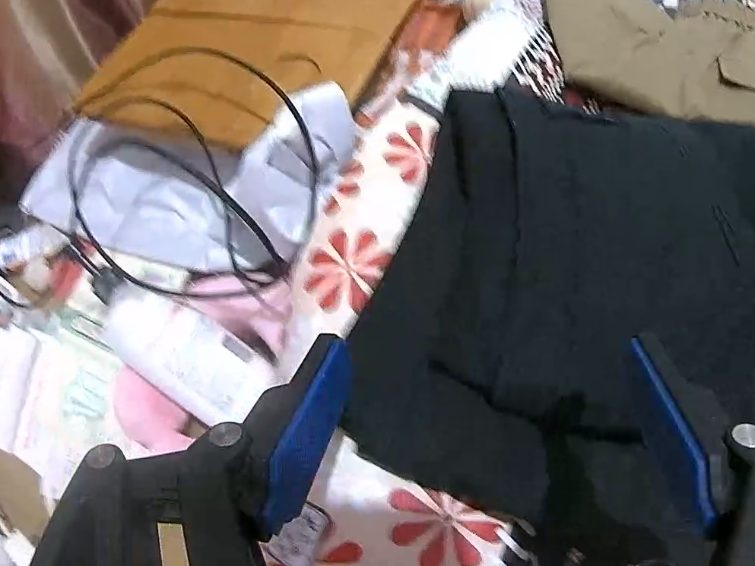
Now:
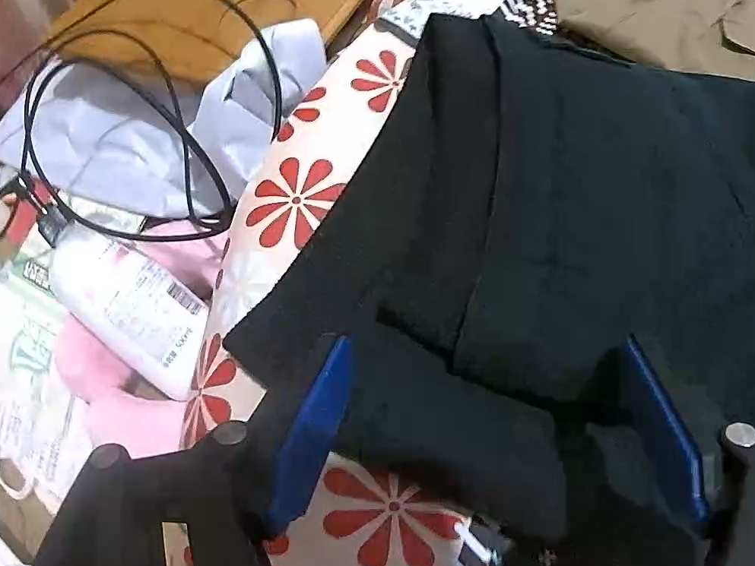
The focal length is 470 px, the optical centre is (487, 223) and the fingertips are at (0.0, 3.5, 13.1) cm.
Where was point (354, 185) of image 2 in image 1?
[396, 252]
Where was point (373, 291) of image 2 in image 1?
[422, 344]
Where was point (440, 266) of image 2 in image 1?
[476, 317]
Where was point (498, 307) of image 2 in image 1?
[528, 348]
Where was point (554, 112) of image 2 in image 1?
[565, 180]
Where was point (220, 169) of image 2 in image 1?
[265, 230]
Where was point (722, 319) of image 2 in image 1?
[730, 341]
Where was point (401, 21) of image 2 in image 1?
[422, 94]
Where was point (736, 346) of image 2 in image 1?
[745, 364]
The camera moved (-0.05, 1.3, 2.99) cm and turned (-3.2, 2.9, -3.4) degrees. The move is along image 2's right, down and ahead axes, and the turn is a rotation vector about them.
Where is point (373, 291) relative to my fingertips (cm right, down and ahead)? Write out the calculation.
Match in image 1: (422, 344)
Lens distortion: too large to triangulate
Depth by eye ≈ 13.9 cm
Right of the camera ≈ -3.5 cm
Down from the camera ≈ 2.1 cm
From the fingertips = (right, down, depth) - fingertips = (-3.5, 2.1, 13.9) - (0.0, 3.5, 13.1) = (-3.5, -1.4, 0.8) cm
Between the fingers? maybe
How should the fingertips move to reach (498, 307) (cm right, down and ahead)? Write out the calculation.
Match in image 1: (528, 348)
Lens distortion: too large to triangulate
Depth by eye ≈ 13.6 cm
Right of the camera = (x - centre x) × depth / focal length = (498 - 487) × 13.6 / 470 = 0.3 cm
Down from the camera = (y - centre y) × depth / focal length = (307 - 223) × 13.6 / 470 = 2.4 cm
From the fingertips = (right, down, depth) - fingertips = (0.3, 2.4, 13.6) - (0.0, 3.5, 13.1) = (0.3, -1.1, 0.5) cm
Between the fingers? maybe
